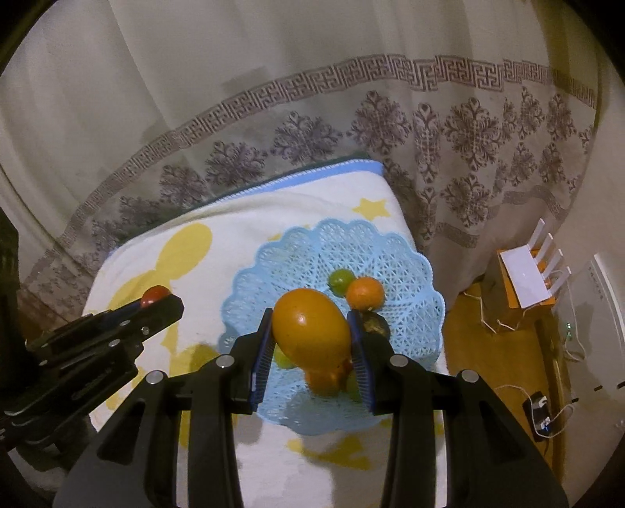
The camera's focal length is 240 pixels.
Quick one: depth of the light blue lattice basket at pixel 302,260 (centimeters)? Approximately 28.3 cm
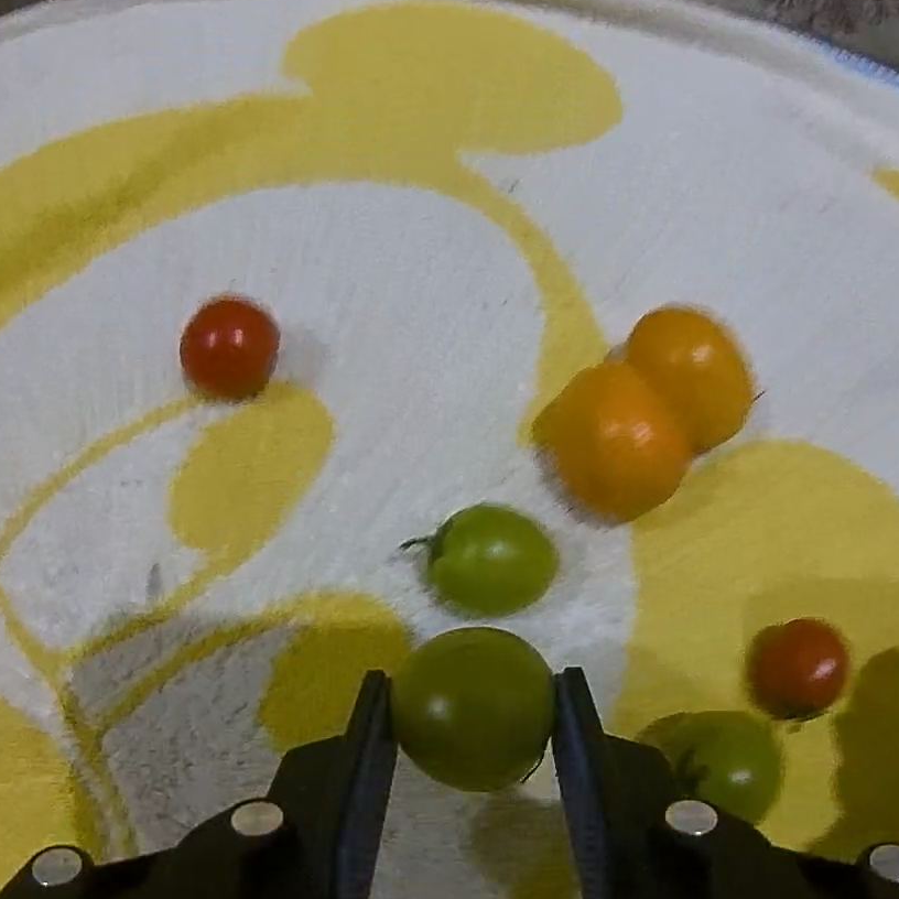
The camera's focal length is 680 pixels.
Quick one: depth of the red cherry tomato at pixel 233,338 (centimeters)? Approximately 17.1 cm
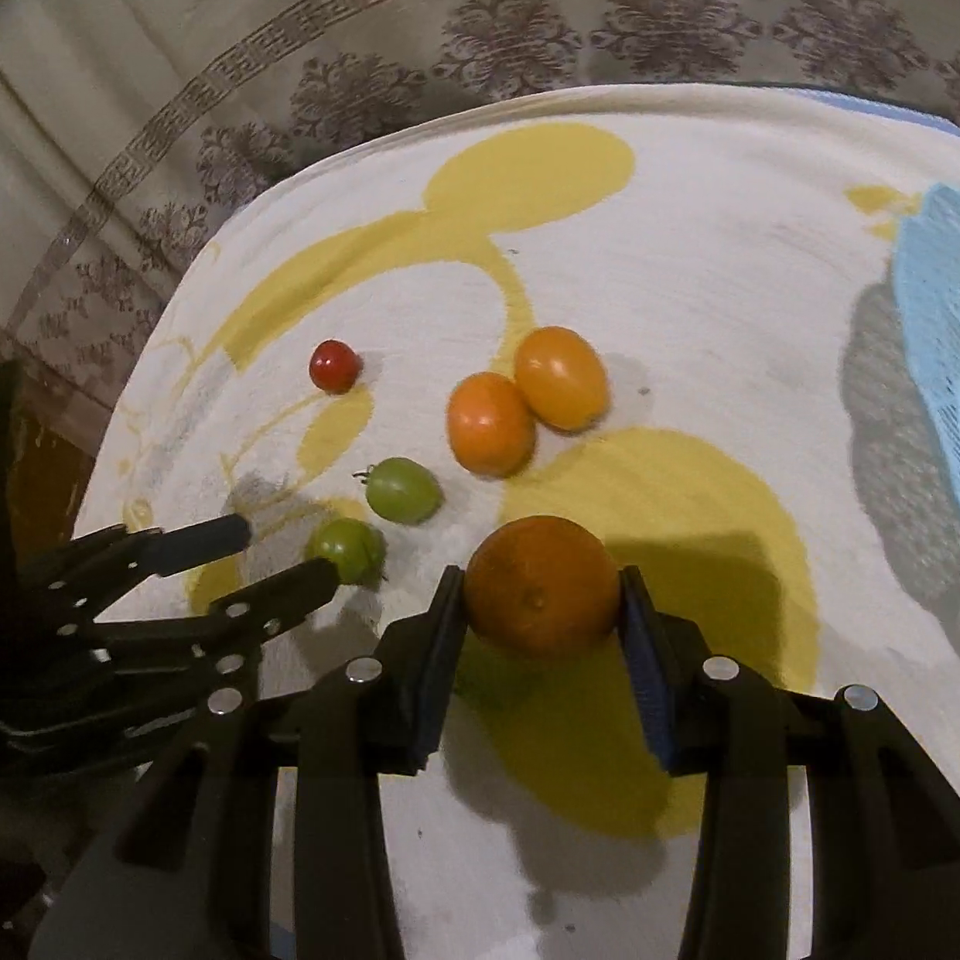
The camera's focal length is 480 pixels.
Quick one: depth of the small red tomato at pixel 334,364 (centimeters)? Approximately 23.4 cm
